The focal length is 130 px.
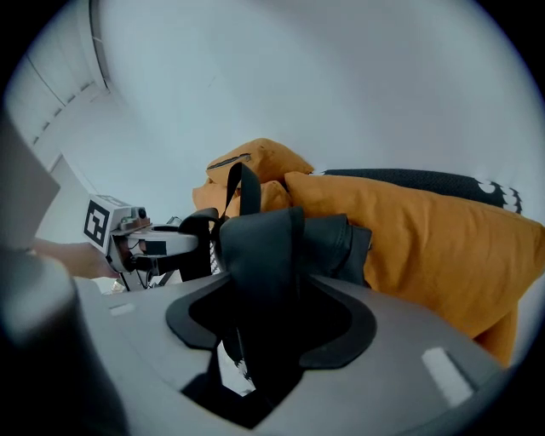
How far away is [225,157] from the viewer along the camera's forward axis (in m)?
0.35

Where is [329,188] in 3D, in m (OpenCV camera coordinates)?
(0.087, -0.040, 0.187)

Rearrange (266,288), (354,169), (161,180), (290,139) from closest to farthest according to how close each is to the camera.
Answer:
1. (266,288)
2. (354,169)
3. (290,139)
4. (161,180)

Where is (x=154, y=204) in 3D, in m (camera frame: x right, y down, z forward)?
(-1.661, -0.142, 1.440)

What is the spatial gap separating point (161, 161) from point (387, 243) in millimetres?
1898

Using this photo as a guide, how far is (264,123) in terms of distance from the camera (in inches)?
12.19

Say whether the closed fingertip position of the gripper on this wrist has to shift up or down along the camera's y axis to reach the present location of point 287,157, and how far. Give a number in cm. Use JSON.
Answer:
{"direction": "up", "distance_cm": 18.1}

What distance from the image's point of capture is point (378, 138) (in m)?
0.19

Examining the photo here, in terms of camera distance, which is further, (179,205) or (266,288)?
(179,205)

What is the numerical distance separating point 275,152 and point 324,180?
4.47 inches

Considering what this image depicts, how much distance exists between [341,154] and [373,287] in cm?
27.9

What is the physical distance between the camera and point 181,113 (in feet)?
1.42

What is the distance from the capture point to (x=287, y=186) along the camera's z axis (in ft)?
0.77

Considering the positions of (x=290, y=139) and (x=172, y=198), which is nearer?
(x=290, y=139)

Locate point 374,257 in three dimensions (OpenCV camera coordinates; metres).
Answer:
(0.147, 0.062, 0.153)

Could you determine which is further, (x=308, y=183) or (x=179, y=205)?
(x=179, y=205)

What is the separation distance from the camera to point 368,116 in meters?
0.17

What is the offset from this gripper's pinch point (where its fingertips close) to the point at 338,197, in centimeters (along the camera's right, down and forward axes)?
(10.4, -7.9, 7.0)

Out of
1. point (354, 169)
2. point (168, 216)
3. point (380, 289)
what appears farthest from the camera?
point (168, 216)

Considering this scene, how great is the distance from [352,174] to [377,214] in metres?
0.16

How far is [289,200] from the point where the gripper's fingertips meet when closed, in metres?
0.15

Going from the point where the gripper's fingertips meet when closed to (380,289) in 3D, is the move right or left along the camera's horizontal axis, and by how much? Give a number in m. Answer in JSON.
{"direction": "right", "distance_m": 0.183}

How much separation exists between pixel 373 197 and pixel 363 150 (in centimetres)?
15.1

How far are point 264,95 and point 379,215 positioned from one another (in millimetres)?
344

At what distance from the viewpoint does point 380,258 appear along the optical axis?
14.6 cm

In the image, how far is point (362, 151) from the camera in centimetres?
22.7

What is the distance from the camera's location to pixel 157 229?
0.18 m
